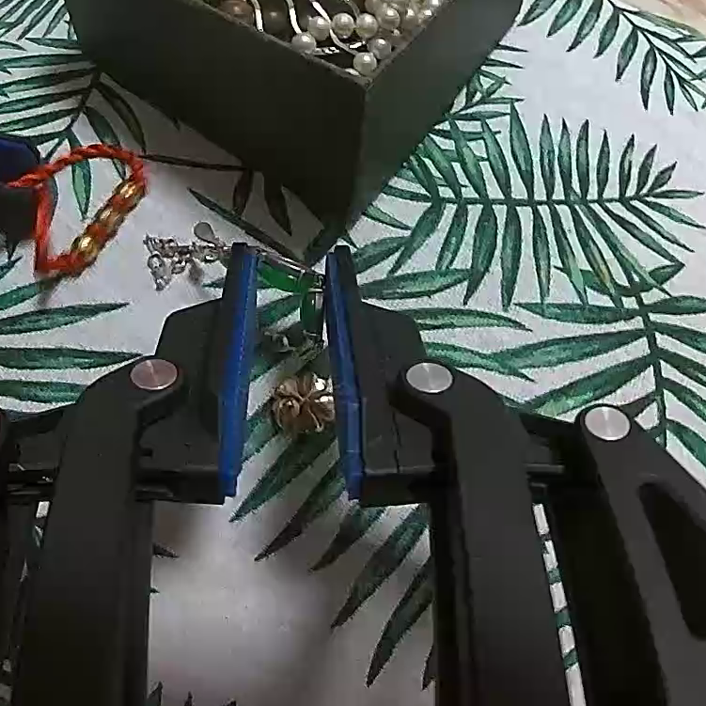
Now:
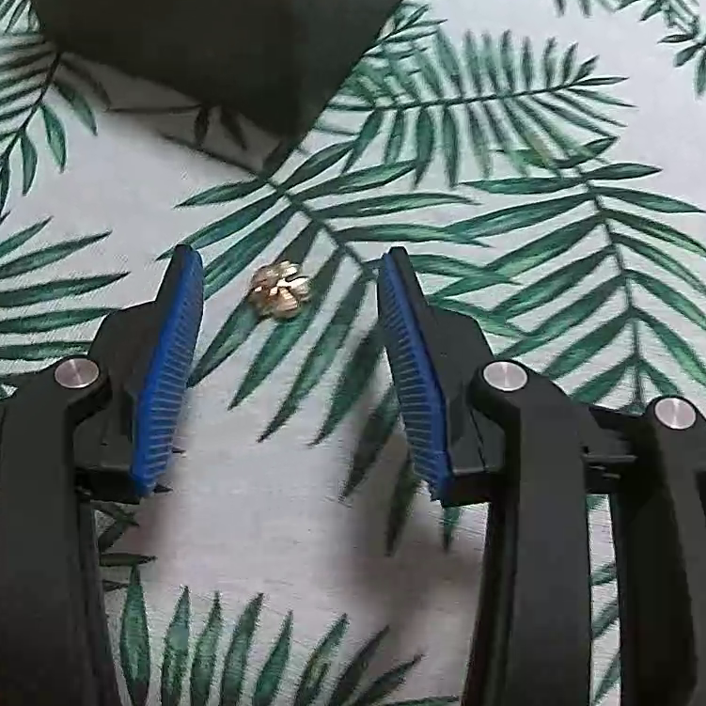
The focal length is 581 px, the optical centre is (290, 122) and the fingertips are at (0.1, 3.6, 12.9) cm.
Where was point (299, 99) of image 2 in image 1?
[355, 181]
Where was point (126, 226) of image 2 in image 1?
[145, 299]
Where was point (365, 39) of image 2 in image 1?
[435, 113]
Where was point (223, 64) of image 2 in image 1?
[277, 131]
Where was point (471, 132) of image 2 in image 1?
[534, 242]
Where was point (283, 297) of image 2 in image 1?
[304, 414]
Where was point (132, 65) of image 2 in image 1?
[173, 107]
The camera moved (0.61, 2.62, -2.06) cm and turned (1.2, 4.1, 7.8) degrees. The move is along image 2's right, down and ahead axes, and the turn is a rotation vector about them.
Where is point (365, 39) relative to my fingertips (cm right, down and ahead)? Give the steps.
Match in image 1: (435, 113)
Lens distortion: small
Corrected for the turn = (435, 113) rotated by (-1.2, -4.1, -7.8) degrees = (390, 109)
Disparity in y = 109 - 39 = 70 px
Pixels from centre = 109 - 122 = -13 px
Depth = (focal length · move down - pixels from centre · move ahead) / disparity = (581 · 2.62 - (-13) · (-2.06)) / 70 = (1522.22 - 26.78) / 70 = 1495.44 / 70 = 21.4 cm
Right of the camera = (x - centre x) · depth / focal length = (365 - 290) · 21.4 / 581 = 2.8 cm
Down from the camera = (y - centre y) · depth / focal length = (39 - 122) · 21.4 / 581 = -3.1 cm
Offset = (right, down, depth) - fingertips = (2.8, -3.1, 21.4) - (0.1, 3.6, 12.9) = (2.7, -6.7, 8.5) cm
Between the fingers? no
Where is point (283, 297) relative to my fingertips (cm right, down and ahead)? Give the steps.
Match in image 1: (304, 414)
Lens distortion: too large to triangulate
Estimated depth ≈ 14.4 cm
Right of the camera ≈ -0.2 cm
Down from the camera ≈ 4.5 cm
Offset = (right, down, depth) - fingertips = (-0.2, 4.5, 14.4) - (0.1, 3.6, 12.9) = (-0.3, 0.9, 1.5) cm
Between the fingers? maybe
